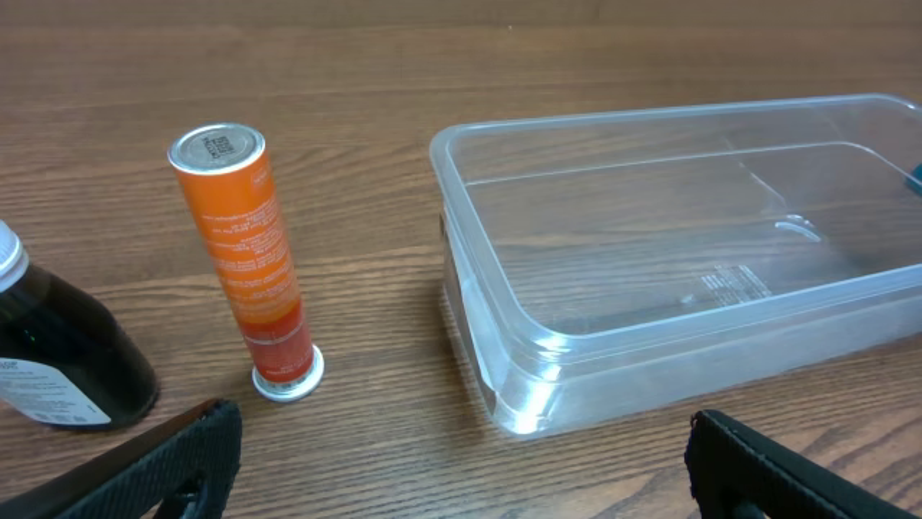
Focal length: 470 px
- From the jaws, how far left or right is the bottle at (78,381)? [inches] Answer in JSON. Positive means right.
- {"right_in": -5.9}
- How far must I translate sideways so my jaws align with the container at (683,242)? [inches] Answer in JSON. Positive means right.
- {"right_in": 6.2}
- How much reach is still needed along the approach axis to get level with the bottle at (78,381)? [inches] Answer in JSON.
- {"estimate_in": 2.7}
